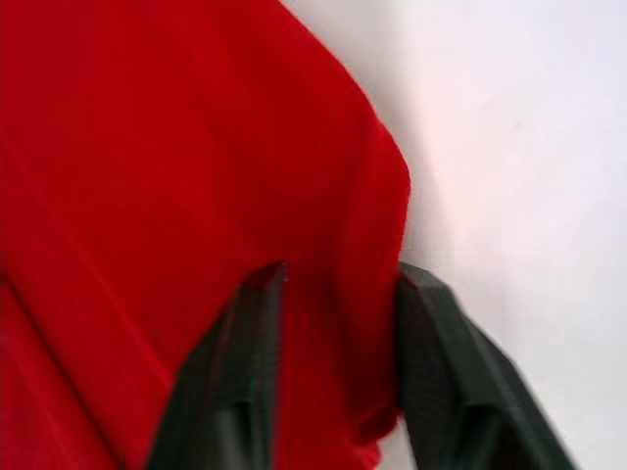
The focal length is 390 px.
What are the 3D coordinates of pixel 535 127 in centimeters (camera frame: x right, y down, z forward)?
(5.1, -2.4, 8.8)

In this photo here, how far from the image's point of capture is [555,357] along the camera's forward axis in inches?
3.42

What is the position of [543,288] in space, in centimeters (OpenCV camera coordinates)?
(5.3, 1.3, 8.8)

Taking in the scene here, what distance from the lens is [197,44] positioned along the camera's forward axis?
101 millimetres

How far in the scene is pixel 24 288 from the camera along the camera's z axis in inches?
4.74

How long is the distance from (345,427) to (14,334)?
11.2 cm

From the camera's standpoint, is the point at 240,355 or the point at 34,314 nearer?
the point at 240,355

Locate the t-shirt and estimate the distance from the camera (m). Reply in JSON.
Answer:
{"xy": [197, 147], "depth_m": 0.104}

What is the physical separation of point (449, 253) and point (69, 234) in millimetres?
111

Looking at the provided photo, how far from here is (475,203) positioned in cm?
9.1

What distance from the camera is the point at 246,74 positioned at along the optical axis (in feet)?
0.322

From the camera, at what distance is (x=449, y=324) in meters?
0.067

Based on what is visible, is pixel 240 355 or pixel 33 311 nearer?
pixel 240 355

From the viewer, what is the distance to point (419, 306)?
72 millimetres

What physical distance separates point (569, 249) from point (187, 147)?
0.099 meters

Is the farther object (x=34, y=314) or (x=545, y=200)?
(x=34, y=314)

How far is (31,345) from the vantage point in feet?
0.401

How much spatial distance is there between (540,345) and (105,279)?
0.390 ft
